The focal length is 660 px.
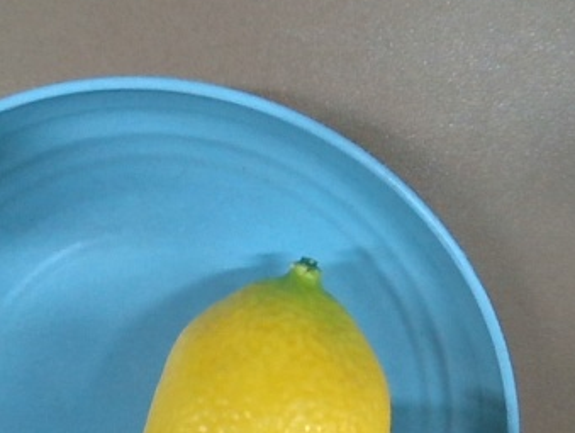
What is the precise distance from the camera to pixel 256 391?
13.9 centimetres

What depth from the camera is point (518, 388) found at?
0.196 metres

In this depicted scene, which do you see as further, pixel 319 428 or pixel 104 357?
pixel 104 357

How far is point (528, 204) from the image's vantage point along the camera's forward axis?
190mm

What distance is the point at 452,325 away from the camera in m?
0.177

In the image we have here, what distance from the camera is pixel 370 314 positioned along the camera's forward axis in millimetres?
186

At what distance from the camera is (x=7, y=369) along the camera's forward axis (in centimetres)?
19.2

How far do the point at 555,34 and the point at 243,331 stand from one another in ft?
0.393

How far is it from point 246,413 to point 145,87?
0.082 m

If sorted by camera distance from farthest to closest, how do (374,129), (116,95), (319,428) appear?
(374,129) → (116,95) → (319,428)

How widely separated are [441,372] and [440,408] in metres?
0.011

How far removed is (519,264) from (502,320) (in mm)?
18

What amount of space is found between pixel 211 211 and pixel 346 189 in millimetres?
39

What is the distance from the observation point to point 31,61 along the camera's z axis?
18.7 centimetres

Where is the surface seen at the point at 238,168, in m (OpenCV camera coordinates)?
(-0.013, -0.013, 0.179)

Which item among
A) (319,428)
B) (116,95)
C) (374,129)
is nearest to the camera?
(319,428)

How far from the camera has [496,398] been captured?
173 millimetres

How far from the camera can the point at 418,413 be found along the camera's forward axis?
0.187 meters

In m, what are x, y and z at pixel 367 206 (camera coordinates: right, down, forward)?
(0.021, -0.003, 0.175)

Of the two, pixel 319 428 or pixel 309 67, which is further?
pixel 309 67

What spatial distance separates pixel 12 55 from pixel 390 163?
0.111 meters

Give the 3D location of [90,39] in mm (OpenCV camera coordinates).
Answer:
(-55, -49, 186)
